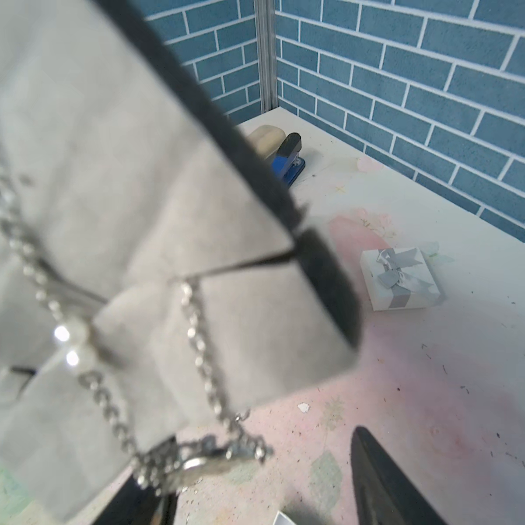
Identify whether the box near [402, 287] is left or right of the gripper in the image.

Right.

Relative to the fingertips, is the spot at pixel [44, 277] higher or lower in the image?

Higher.

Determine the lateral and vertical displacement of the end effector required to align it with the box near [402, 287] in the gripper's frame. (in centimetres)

17.9 cm right and 9.2 cm down.

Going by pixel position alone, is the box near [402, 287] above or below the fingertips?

Above.

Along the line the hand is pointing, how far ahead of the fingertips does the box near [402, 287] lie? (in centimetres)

Approx. 26.0 cm.

